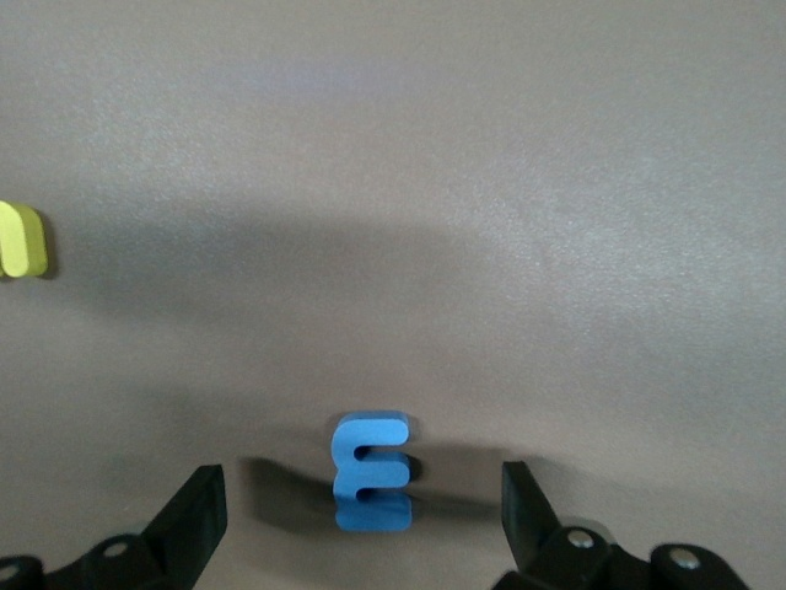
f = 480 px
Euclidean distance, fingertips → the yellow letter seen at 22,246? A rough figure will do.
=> It's 5 in.
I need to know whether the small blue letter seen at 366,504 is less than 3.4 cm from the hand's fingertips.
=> yes
